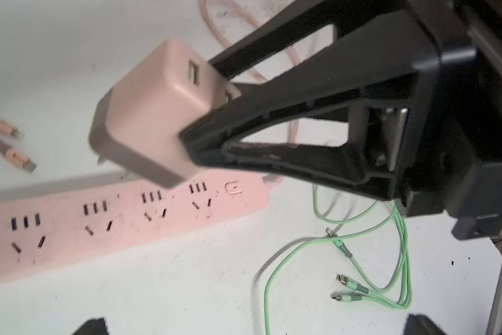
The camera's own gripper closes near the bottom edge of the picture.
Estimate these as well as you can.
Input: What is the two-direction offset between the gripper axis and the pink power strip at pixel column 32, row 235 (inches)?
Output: 5.9 in to the left and 2.6 in down
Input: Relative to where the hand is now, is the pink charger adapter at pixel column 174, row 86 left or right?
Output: left
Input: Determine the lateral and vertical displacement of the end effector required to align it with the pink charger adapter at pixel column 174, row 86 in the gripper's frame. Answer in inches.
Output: 1.1 in to the left and 2.0 in up
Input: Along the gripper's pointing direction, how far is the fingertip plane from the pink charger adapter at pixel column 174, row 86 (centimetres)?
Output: 4.7 cm
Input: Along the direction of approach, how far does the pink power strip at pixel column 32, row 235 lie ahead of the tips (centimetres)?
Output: 11.3 cm
